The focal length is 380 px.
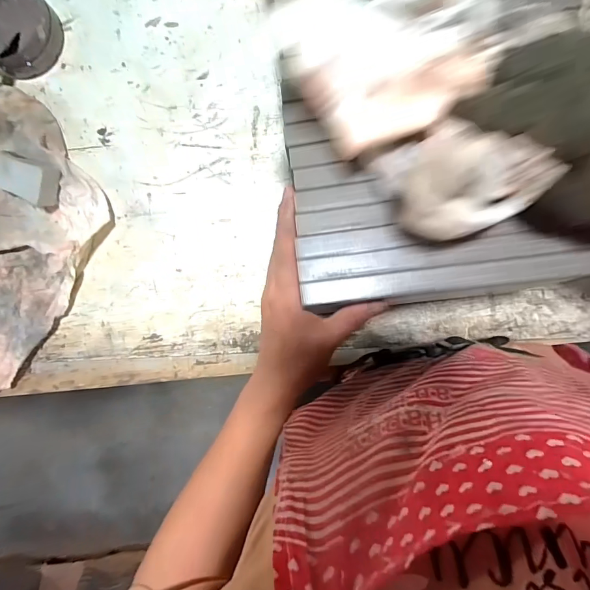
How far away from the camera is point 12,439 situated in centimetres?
146.4

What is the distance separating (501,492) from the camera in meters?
0.13

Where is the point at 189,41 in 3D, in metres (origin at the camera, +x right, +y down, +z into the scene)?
(-0.117, -0.283, 0.400)

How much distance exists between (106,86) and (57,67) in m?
0.06

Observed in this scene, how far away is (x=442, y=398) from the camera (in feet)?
0.69

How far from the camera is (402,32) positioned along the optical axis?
0.20 metres

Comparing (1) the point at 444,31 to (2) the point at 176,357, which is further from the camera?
(2) the point at 176,357

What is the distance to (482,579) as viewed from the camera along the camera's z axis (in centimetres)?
14.1

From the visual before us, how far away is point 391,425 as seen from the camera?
0.20m

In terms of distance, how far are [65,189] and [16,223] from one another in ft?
0.23

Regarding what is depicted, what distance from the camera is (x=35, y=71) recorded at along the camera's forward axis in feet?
1.34

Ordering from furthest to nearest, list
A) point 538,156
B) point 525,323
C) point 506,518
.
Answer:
point 525,323
point 538,156
point 506,518

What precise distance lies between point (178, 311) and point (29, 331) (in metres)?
0.16

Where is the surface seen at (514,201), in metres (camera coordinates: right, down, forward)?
(0.111, -0.048, 0.193)

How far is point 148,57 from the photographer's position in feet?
1.32

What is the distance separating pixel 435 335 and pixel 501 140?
9.40 inches

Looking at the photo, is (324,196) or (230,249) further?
(230,249)

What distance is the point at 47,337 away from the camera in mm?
415

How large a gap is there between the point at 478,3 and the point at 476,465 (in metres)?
0.22

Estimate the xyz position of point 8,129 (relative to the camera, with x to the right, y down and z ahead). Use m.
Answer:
(-0.312, -0.181, 0.391)

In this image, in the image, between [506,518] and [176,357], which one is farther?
[176,357]

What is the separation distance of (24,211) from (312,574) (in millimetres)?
458

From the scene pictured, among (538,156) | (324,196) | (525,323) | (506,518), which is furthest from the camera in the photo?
(525,323)
